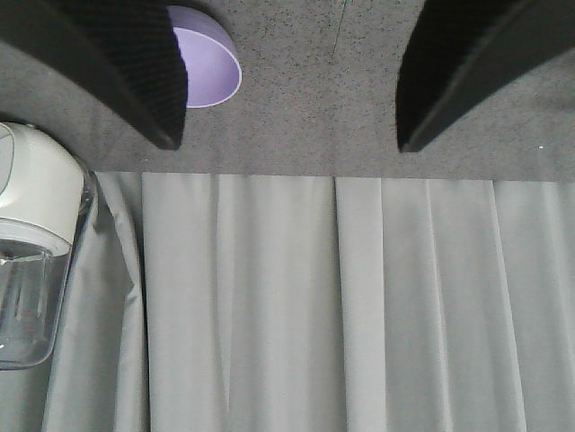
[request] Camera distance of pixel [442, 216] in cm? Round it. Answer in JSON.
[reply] {"result_cm": 89}
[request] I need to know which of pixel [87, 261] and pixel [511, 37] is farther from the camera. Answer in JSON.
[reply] {"result": "pixel [87, 261]"}
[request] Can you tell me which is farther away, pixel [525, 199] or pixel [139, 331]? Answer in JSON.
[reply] {"result": "pixel [525, 199]"}
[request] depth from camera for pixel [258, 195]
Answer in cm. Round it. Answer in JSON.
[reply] {"result_cm": 87}
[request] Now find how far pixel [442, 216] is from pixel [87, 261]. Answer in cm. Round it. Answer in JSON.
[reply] {"result_cm": 69}
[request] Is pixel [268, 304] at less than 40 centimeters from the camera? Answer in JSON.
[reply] {"result": false}
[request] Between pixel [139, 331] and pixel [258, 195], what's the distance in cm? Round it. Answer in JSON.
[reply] {"result_cm": 33}
